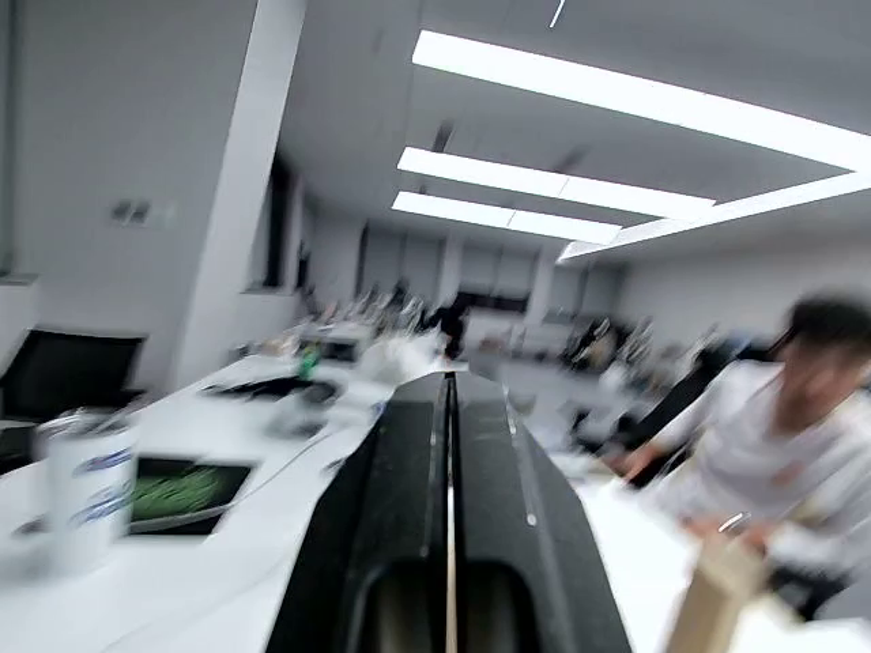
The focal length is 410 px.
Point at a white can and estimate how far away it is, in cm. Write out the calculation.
Pixel: (89, 456)
Endpoints: (83, 410), (96, 566)
Span in pixels = √((96 − 83)² + (566 − 410)²) = 157 px
Physical span ≈ 18.4 cm
Distance = focal length × physical span ÷ span in pixels = 410 × 18.4 ÷ 157 = 48.1 cm
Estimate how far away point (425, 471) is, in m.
0.064
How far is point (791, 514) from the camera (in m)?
0.966
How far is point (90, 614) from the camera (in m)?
0.420
